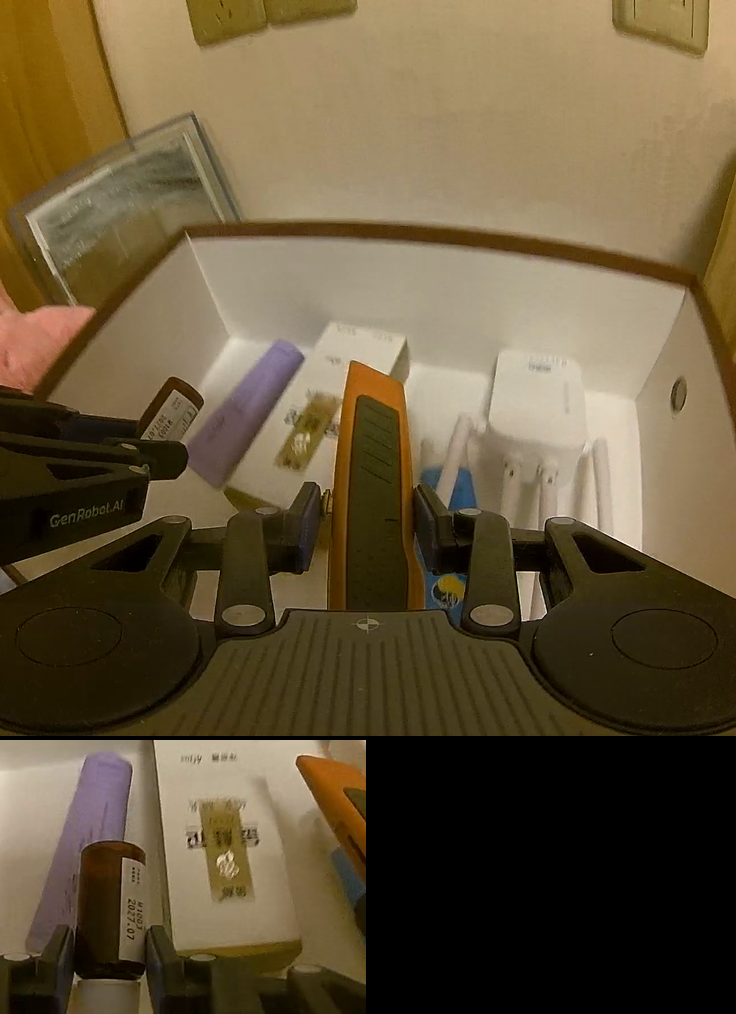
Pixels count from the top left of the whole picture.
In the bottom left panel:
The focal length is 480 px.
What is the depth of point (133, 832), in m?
0.259
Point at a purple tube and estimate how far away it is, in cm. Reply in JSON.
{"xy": [84, 812], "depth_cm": 25.2}
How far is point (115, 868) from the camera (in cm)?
15.4
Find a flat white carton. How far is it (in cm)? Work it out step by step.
Pixel: (221, 835)
Edge pixels: (163, 846), (280, 838)
Size in the image = sqrt((280 - 163)**2 + (846 - 838)**2) = 117 px
Actual size ~ 5.7 cm
Depth = focal length * actual size / size in the image = 480 * 5.7 / 117 = 23.4 cm
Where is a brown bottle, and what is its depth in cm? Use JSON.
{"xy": [111, 906], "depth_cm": 14.7}
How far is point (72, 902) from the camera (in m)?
0.233
